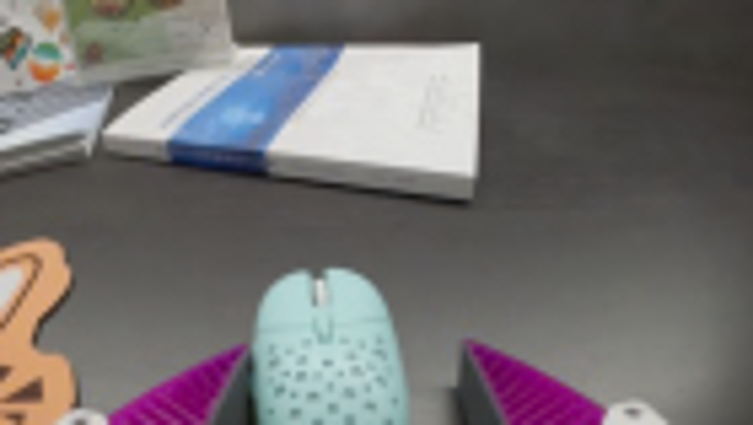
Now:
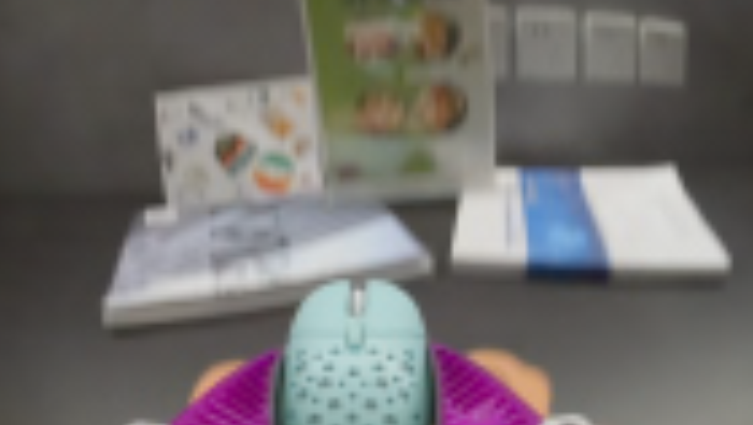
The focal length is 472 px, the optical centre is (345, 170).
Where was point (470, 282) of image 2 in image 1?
[118, 164]
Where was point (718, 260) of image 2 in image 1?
[460, 164]
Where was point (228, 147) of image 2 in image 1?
[9, 43]
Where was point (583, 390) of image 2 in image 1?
[103, 302]
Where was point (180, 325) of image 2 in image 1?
out of view
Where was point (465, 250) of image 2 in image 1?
[118, 129]
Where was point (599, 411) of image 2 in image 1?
[96, 335]
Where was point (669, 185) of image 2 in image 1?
[464, 66]
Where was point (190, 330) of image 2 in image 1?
out of view
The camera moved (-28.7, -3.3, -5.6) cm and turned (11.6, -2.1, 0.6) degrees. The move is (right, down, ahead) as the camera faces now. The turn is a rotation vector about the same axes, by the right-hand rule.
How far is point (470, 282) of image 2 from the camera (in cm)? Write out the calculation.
In image 1: (118, 164)
Lens distortion: too large to triangulate
Depth by eye ≈ 41.2 cm
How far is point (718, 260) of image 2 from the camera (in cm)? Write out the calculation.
In image 1: (460, 164)
Lens distortion: too large to triangulate
Depth by eye ≈ 34.5 cm
